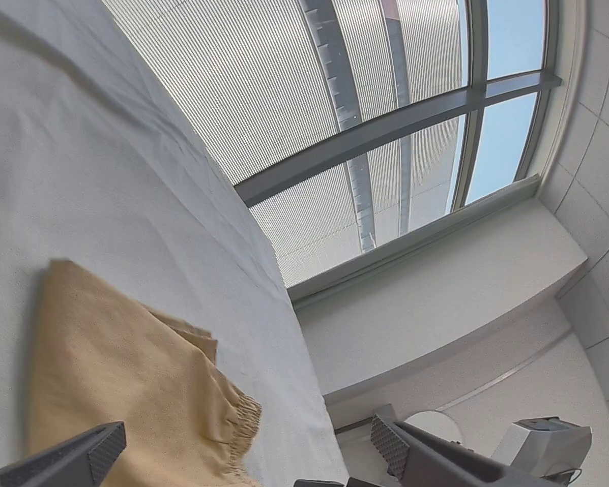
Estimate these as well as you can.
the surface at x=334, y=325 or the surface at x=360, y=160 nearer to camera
the surface at x=360, y=160

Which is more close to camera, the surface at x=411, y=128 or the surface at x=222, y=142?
the surface at x=222, y=142

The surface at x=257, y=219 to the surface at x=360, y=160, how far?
2.3ft

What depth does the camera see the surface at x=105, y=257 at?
0.7ft

